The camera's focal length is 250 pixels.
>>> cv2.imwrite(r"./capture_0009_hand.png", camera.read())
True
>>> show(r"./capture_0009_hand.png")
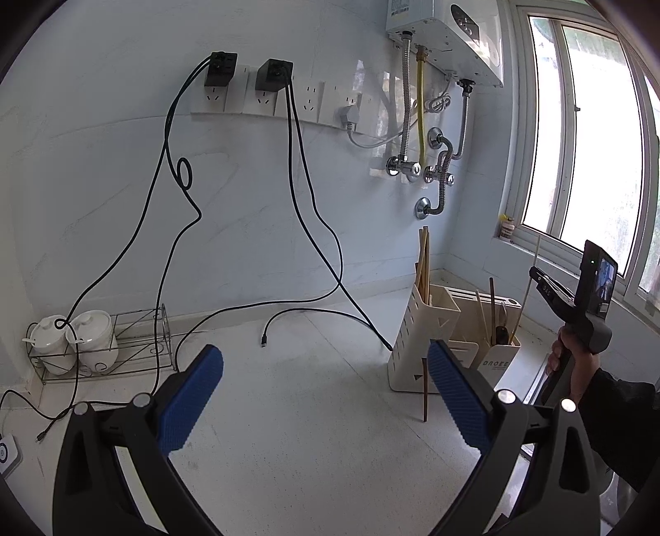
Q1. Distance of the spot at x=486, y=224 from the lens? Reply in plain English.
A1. 0.687 meters, roughly.

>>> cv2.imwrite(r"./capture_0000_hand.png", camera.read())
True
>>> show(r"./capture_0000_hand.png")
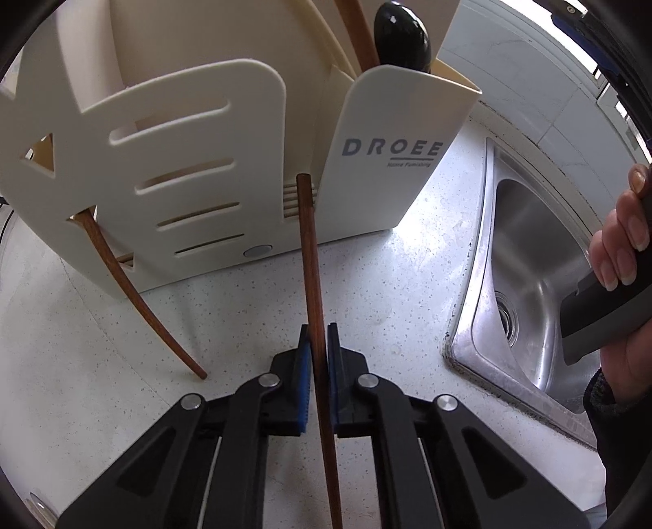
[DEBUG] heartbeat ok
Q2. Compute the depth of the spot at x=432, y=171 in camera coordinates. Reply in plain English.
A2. 0.122 meters from the camera.

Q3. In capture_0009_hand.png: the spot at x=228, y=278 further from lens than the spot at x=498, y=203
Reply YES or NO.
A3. NO.

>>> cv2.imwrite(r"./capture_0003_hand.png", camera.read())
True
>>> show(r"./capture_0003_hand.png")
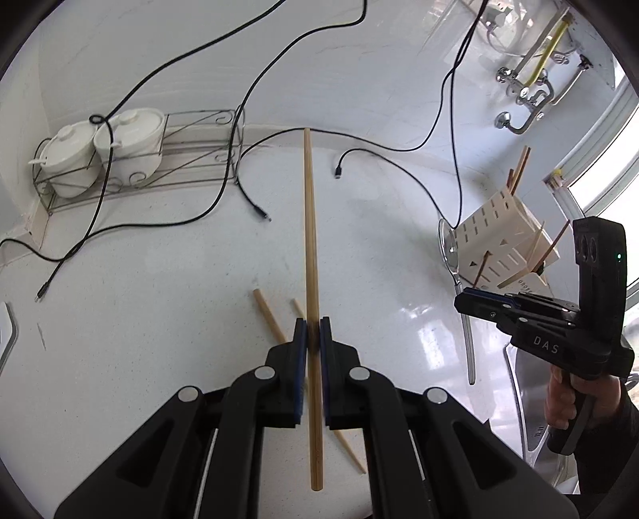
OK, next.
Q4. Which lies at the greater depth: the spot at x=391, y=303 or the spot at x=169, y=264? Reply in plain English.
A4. The more distant is the spot at x=391, y=303.

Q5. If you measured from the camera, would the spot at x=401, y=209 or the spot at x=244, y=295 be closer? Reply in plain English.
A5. The spot at x=244, y=295 is nearer the lens.

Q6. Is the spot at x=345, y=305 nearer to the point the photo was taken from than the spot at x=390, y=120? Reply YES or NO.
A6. YES.

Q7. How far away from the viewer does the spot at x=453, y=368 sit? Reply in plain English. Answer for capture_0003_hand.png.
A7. That's 0.299 meters.

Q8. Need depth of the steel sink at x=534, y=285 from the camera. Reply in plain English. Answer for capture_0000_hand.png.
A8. I'd estimate 0.371 meters.

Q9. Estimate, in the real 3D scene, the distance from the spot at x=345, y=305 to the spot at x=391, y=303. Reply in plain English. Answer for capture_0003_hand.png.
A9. Around 0.069 meters, point to point.

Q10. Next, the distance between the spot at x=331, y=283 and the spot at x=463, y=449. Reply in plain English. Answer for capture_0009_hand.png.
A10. I get 0.453 meters.

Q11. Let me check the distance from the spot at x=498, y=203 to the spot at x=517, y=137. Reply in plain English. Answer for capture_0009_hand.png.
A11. 0.256 meters

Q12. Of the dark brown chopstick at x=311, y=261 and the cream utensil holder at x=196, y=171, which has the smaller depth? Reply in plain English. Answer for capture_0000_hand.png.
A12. the cream utensil holder

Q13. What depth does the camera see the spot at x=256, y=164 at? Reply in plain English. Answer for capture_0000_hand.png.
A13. The spot at x=256, y=164 sits about 0.082 meters away.

